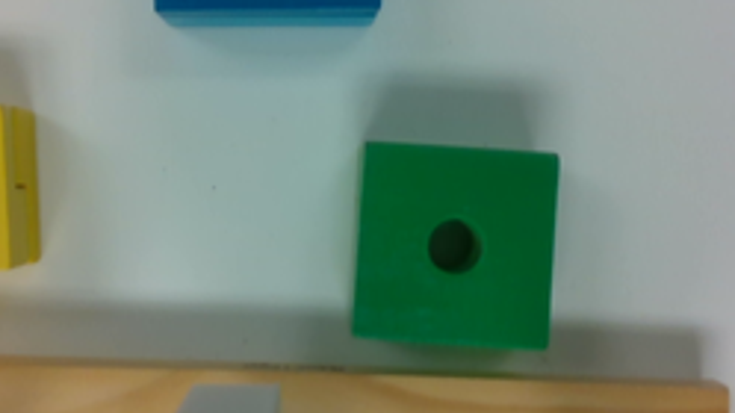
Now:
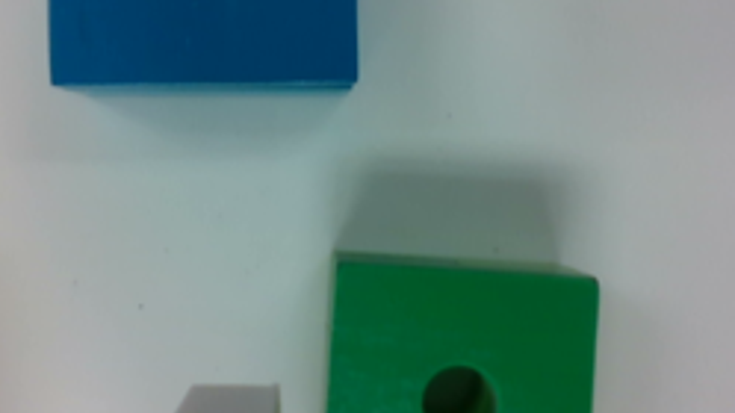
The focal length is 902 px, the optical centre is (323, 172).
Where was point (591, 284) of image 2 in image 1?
[554, 158]
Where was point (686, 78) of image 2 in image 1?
[632, 12]
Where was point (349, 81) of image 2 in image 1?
[374, 8]
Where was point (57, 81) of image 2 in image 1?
[159, 7]
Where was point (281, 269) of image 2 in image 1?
[321, 159]
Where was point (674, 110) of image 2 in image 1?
[622, 37]
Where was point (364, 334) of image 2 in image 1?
[385, 195]
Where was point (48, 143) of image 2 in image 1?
[143, 62]
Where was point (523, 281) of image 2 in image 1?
[503, 156]
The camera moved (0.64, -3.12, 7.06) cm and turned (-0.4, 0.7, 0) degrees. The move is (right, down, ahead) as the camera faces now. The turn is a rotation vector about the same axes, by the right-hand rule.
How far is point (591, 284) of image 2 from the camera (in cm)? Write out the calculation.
Same point in image 1: (554, 158)
Lens distortion: small
Corrected for the turn = (554, 158) rotated by (0.4, -0.7, 0) degrees = (542, 152)
Parallax in y = 152 - 284 = -132 px
Pixels from centre = 152 - 172 = -20 px
Depth = (focal length * move down - pixels from centre * move ahead) / parallax = (902 * (-3.12) - (-20) * 7.06) / (-132) = (-2814.24 - (-141.2)) / (-132) = -2673.04 / (-132) = 20.3 cm
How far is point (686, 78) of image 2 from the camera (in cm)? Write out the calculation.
Same point in image 1: (632, 12)
Lens distortion: small
Corrected for the turn = (632, 12) rotated by (0.4, -0.7, 0) degrees = (620, 6)
Parallax in y = 6 - 78 = -72 px
Pixels from centre = 6 - 172 = -166 px
Depth = (focal length * move down - pixels from centre * move ahead) / parallax = (902 * (-3.12) - (-166) * 7.06) / (-72) = (-2814.24 - (-1171.96)) / (-72) = -1642.28 / (-72) = 22.8 cm
